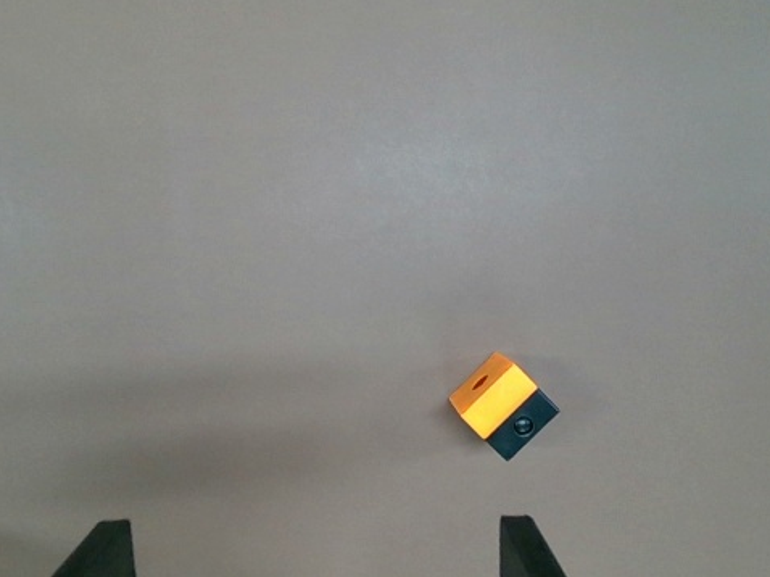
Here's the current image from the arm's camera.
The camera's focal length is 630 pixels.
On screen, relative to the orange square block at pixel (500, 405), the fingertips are lower.
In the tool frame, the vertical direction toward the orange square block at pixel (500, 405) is down.
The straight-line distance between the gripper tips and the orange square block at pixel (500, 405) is 44.8 cm.
